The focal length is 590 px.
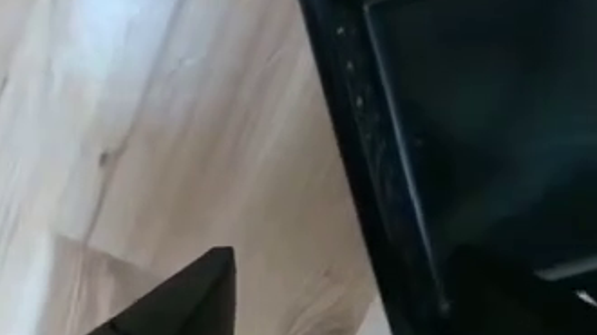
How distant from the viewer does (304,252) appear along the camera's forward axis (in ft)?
0.505

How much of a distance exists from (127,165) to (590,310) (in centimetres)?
11.1

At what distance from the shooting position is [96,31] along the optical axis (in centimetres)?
14.4

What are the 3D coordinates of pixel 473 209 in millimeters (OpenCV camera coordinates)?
(45, 11, 151)

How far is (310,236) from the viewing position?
15.3cm

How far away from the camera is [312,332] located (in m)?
0.158

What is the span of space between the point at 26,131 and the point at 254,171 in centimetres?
5.9

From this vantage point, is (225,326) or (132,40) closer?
(225,326)

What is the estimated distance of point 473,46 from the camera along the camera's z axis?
14.3 centimetres

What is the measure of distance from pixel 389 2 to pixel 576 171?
64mm

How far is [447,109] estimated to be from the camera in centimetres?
14.7

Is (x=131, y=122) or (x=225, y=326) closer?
(x=225, y=326)

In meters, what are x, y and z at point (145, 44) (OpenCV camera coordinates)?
(-0.038, -0.030, 0.144)

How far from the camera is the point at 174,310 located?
77 millimetres

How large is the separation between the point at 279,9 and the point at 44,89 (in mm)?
62

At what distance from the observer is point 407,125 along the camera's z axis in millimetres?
147

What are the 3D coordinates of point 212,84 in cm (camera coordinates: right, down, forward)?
(-2.1, -2.1, 14.6)

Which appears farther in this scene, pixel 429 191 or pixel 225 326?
pixel 429 191

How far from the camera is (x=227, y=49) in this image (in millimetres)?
145

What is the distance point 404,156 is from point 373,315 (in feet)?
0.144
